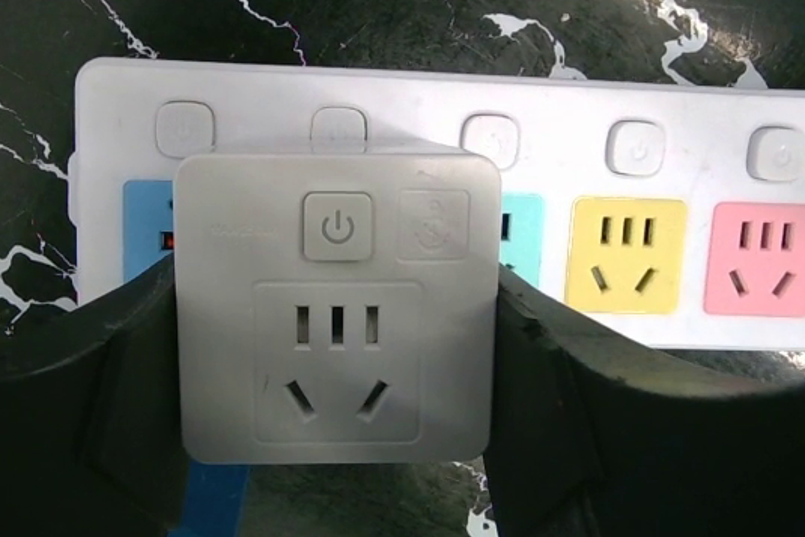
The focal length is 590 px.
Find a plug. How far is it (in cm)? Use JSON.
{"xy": [337, 268], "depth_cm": 10.7}
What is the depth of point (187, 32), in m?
0.18
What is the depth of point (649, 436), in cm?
6.0
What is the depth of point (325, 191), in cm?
10.5
